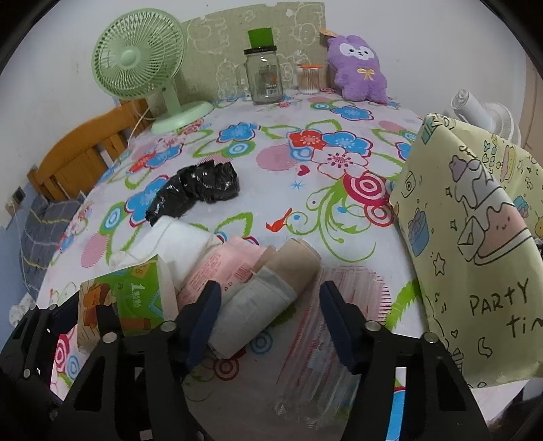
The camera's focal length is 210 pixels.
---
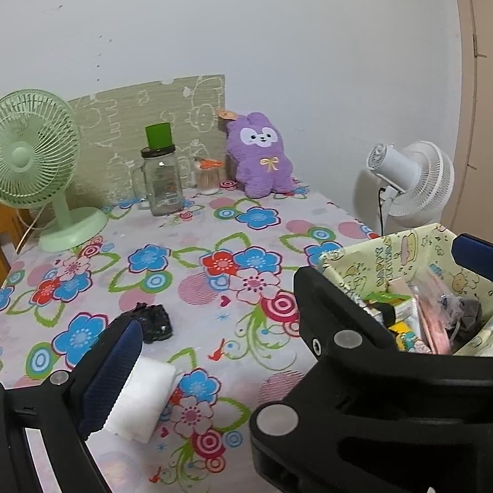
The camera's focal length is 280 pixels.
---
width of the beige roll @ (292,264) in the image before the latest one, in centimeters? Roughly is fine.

3 cm

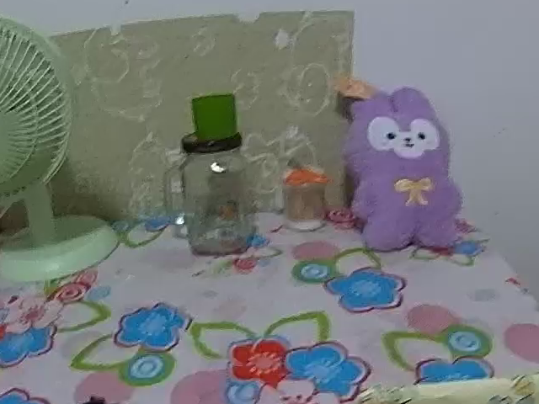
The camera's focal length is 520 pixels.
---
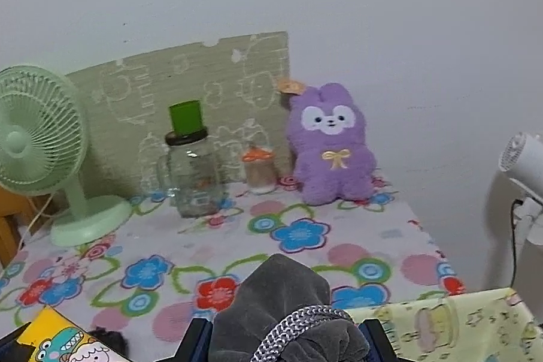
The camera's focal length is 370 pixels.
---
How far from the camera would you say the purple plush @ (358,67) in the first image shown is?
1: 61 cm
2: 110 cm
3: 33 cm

3: 33 cm

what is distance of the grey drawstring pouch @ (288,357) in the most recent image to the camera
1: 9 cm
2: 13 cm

1: 9 cm

